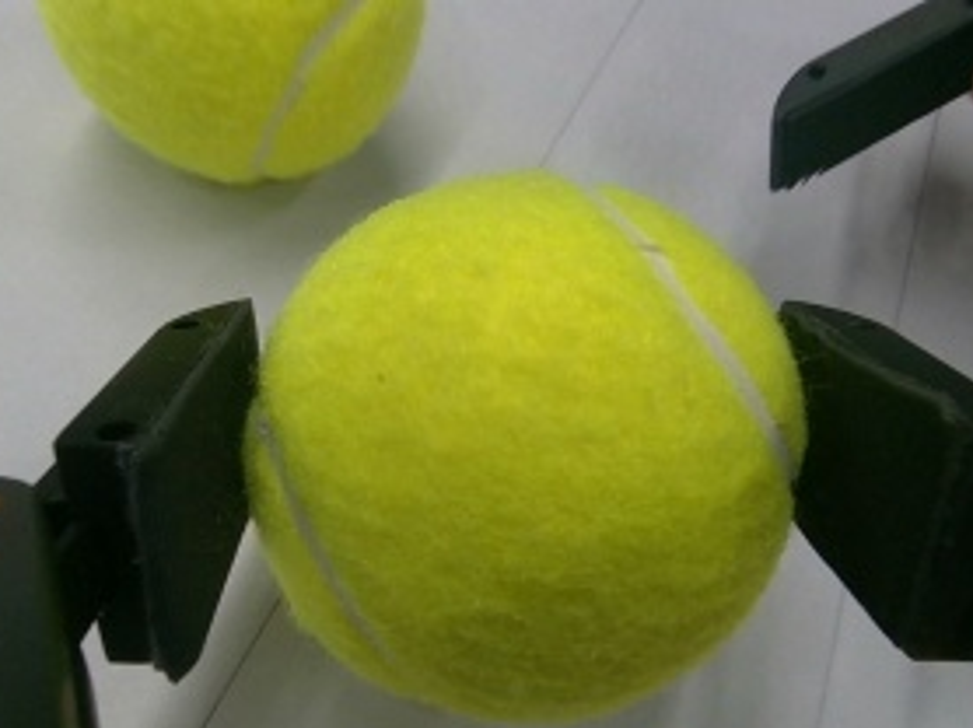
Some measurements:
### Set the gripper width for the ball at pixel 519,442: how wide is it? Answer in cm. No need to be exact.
6 centimeters

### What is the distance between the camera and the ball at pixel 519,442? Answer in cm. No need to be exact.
7 centimeters

